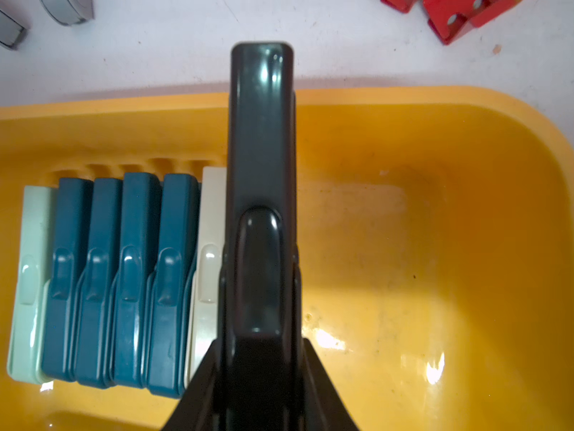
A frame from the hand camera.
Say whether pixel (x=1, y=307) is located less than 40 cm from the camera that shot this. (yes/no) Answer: Yes.
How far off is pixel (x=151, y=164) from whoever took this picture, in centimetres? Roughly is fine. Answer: 19 cm.
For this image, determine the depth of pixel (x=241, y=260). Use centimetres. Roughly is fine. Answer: 8 cm.
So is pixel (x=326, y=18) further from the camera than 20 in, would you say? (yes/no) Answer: No.
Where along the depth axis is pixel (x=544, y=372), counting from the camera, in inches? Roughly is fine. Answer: 5 in.
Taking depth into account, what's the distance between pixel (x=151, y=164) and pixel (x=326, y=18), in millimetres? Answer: 181 mm.
